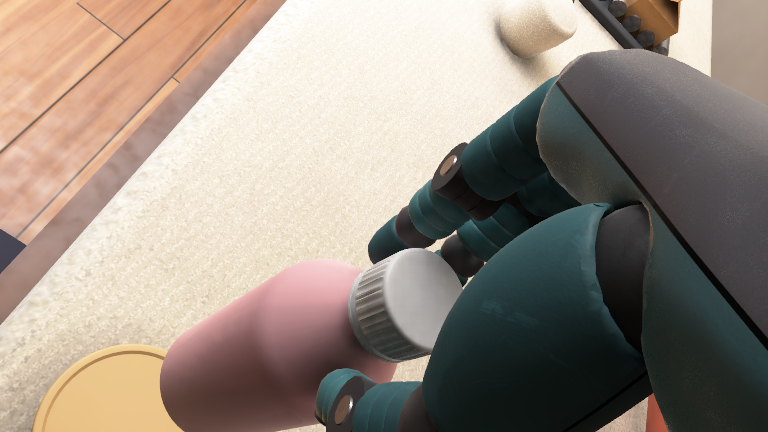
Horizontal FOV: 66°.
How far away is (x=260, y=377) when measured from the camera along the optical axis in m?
0.176

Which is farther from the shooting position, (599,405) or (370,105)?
(370,105)

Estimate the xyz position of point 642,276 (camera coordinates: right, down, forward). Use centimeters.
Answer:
(3.3, 0.8, 7.6)

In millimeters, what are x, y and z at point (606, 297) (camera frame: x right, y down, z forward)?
(30, 11, 79)

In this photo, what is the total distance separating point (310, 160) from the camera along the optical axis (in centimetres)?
63.9

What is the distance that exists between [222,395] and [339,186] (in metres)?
0.458

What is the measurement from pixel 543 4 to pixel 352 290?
824 millimetres

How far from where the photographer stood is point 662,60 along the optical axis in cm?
10.9

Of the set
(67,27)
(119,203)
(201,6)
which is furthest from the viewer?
(201,6)

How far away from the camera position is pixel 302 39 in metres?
0.696

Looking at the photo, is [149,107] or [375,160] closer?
[375,160]

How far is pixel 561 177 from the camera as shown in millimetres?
111

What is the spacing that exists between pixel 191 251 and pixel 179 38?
3.772ft

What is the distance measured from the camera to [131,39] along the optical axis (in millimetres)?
1430

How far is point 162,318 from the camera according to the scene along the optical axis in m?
0.492

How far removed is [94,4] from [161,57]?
0.611 feet

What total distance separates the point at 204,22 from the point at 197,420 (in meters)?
1.524

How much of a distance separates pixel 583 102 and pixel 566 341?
0.047 meters

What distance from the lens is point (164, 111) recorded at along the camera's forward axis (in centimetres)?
64.5

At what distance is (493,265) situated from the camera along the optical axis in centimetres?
9.2

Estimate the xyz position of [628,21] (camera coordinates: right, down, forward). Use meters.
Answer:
(0.496, -0.395, 1.203)

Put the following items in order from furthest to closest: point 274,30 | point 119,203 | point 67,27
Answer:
point 67,27 > point 274,30 > point 119,203

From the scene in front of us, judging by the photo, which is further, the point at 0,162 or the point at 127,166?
the point at 0,162
